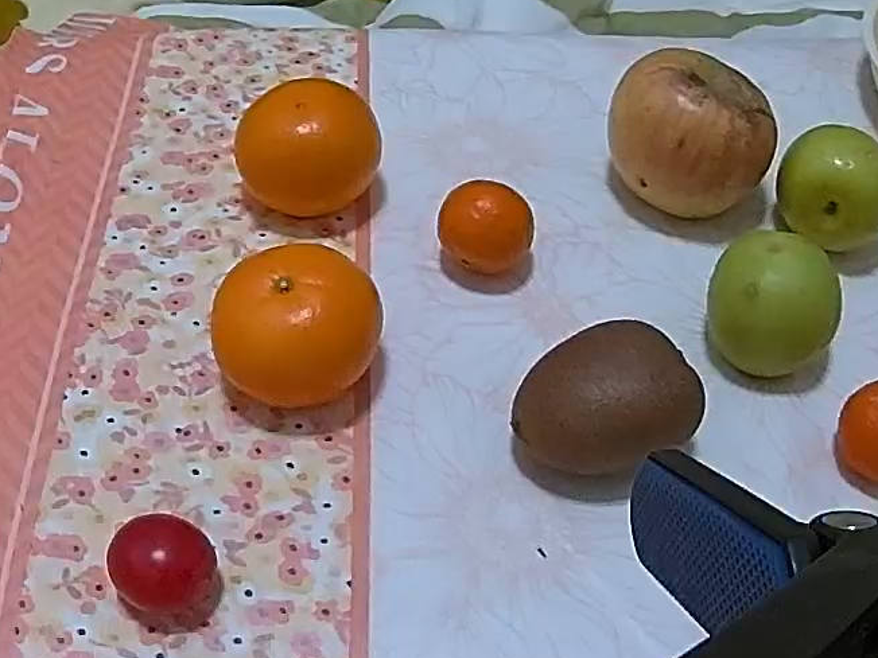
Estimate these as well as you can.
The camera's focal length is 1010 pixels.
Scanning the photo from left to right, which object comes up first: the kiwi or the small orange at [299, 315]? The small orange
Would the small orange at [299, 315] have to shift right in the image to move horizontally toward the kiwi? Yes
